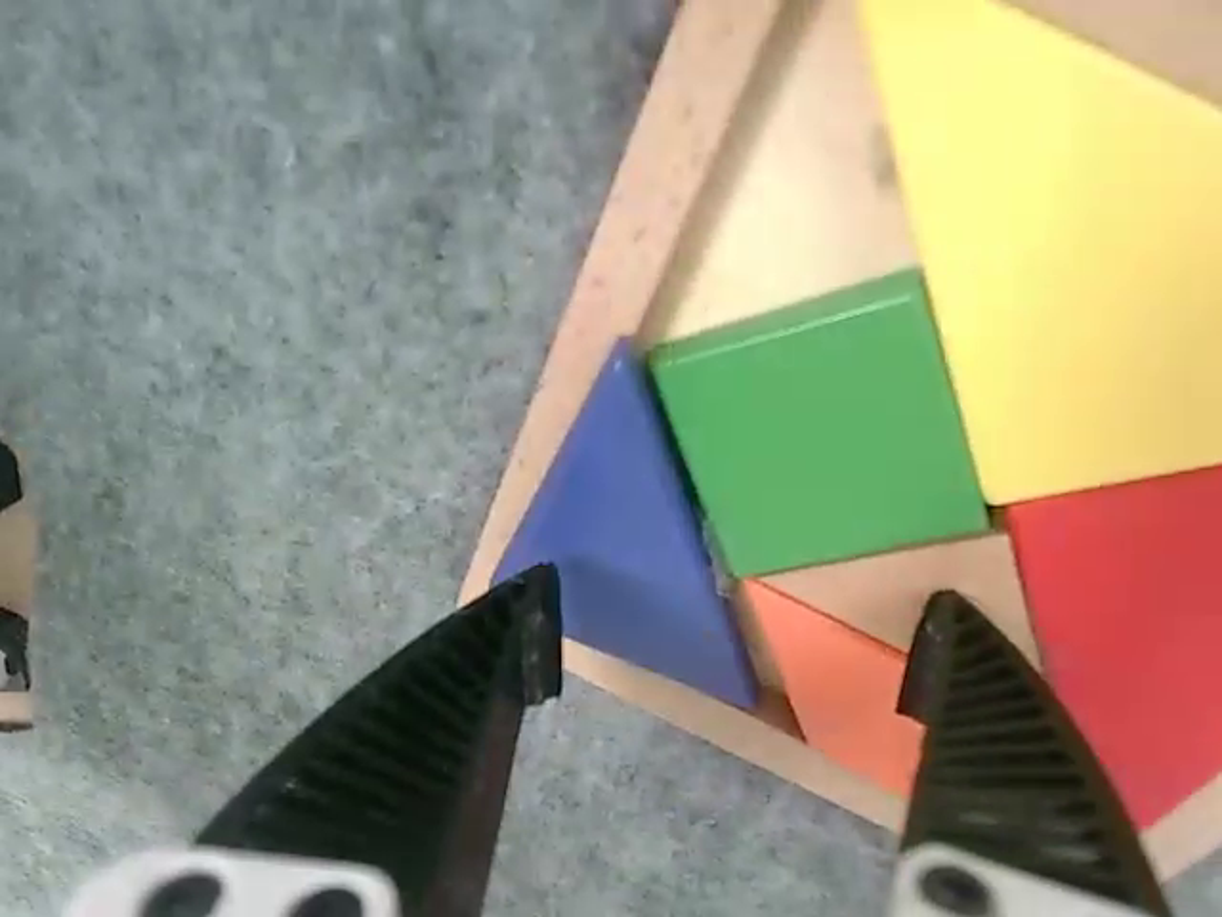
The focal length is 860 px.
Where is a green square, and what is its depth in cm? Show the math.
Position in the image: (821, 432)
Opposite edges: (687, 472), (954, 398)
Span in the image = √((954 − 687)² + (472 − 398)²) = 277 px
Real span ≈ 3.5 cm
Distance = focal length × real span ÷ span in the image = 860 × 3.5 ÷ 277 = 10.9 cm
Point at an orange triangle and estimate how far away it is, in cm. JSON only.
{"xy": [850, 677], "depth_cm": 12.7}
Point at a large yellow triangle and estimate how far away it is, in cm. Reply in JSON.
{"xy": [1032, 287], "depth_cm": 9.6}
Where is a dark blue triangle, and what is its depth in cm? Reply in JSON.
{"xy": [621, 537], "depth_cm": 12.4}
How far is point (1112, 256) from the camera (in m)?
0.092
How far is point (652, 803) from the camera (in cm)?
16.5
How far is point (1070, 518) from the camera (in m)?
0.106
